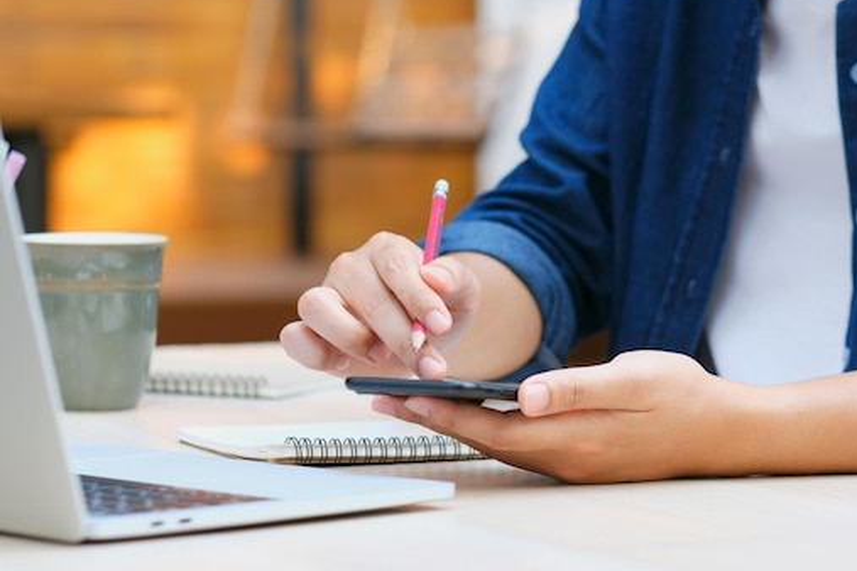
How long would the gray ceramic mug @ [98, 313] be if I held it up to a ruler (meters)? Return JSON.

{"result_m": 0.12}

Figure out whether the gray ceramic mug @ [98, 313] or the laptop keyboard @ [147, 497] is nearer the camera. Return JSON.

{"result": "laptop keyboard"}

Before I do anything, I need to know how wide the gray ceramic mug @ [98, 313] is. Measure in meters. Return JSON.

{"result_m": 0.08}

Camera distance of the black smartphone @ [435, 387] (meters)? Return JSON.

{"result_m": 1.44}

